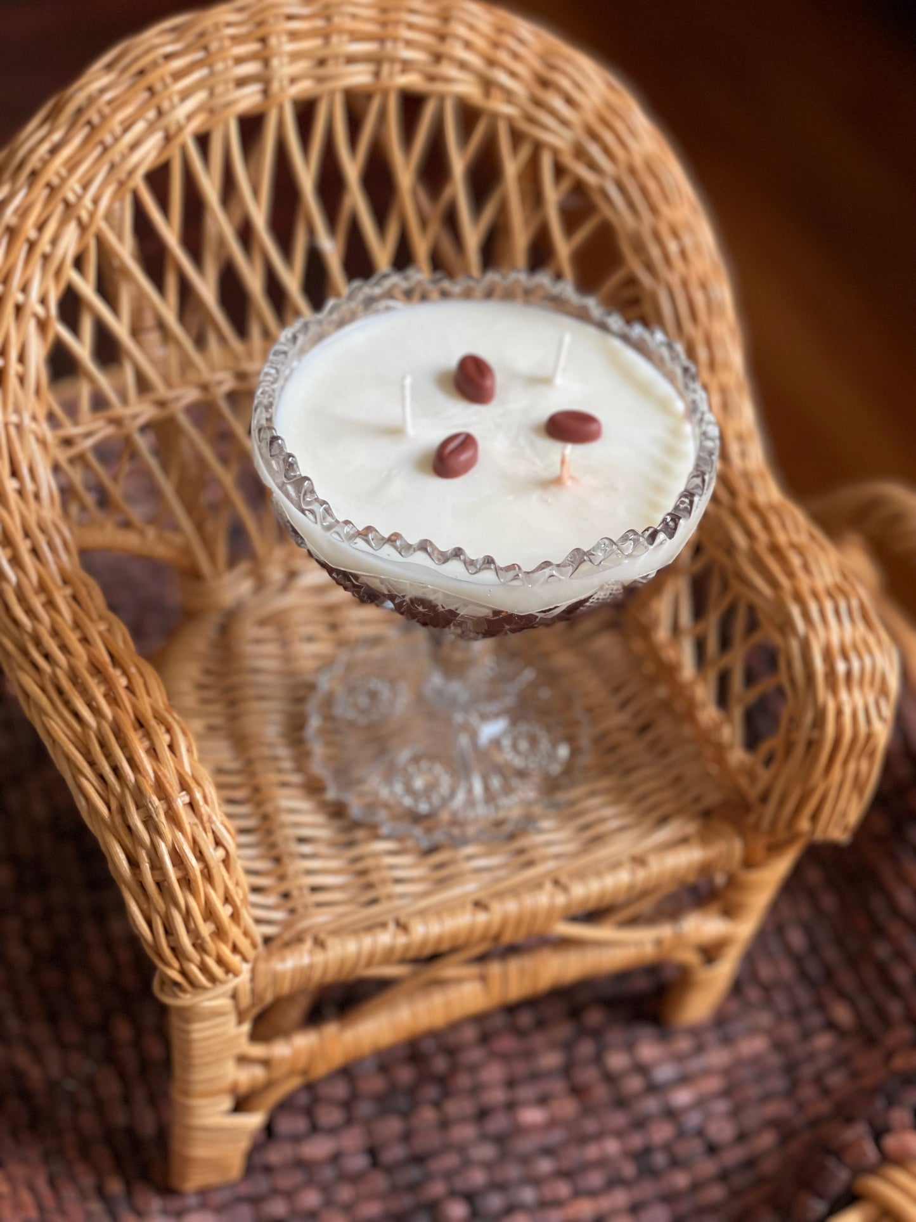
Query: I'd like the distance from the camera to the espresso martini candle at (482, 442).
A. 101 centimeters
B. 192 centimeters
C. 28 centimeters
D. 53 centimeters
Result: D.
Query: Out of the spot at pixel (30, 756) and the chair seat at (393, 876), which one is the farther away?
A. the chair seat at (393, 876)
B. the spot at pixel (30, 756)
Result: B.
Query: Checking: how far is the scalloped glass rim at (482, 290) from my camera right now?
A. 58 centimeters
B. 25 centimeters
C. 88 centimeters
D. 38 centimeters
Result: A.
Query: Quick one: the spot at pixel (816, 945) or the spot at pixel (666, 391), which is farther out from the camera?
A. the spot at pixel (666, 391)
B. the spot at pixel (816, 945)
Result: B.
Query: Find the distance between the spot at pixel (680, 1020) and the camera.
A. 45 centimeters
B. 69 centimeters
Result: B.
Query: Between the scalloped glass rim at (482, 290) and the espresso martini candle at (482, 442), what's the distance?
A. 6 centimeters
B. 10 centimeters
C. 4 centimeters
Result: A.
